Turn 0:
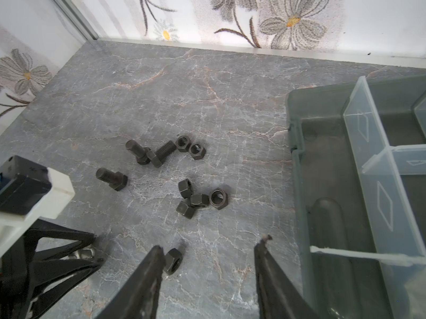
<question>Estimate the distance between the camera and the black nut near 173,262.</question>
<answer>~189mm.</answer>
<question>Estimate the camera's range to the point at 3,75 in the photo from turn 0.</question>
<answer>~434mm.</answer>
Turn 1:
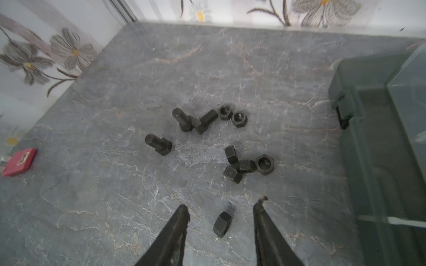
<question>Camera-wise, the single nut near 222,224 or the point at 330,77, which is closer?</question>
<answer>The single nut near 222,224.</answer>
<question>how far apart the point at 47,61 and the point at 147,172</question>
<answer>~484mm.</answer>
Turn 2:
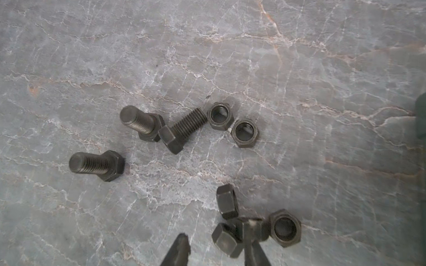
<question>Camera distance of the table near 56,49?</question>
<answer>~239mm.</answer>
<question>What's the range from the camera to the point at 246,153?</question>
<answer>~158mm.</answer>
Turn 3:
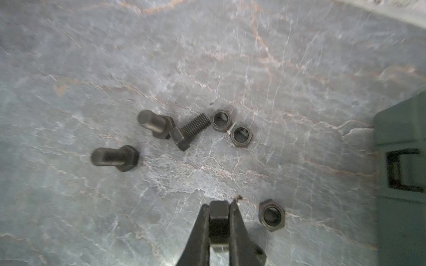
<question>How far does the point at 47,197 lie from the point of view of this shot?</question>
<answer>~177mm.</answer>
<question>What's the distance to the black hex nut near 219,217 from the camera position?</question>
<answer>~79mm.</answer>
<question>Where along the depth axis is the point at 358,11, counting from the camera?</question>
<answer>~174mm.</answer>
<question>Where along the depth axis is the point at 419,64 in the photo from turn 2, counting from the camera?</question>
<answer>~146mm.</answer>
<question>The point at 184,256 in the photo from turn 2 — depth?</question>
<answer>~82mm.</answer>
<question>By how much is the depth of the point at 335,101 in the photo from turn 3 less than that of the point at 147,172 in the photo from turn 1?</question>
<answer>85mm.</answer>
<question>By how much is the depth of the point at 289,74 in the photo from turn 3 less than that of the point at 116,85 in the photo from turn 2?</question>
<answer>38mm.</answer>
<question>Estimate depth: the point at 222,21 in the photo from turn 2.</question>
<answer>~194mm.</answer>
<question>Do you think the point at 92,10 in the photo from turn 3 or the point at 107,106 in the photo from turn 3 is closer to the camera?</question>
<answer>The point at 107,106 in the photo from turn 3.</answer>
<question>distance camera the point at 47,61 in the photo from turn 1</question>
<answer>~427mm.</answer>
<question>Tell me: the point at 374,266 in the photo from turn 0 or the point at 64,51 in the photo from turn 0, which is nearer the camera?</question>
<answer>The point at 374,266 in the photo from turn 0.</answer>
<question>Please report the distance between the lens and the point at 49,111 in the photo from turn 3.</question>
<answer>~205mm.</answer>
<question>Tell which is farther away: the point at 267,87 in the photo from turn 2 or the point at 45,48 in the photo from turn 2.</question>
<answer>The point at 45,48 in the photo from turn 2.</answer>
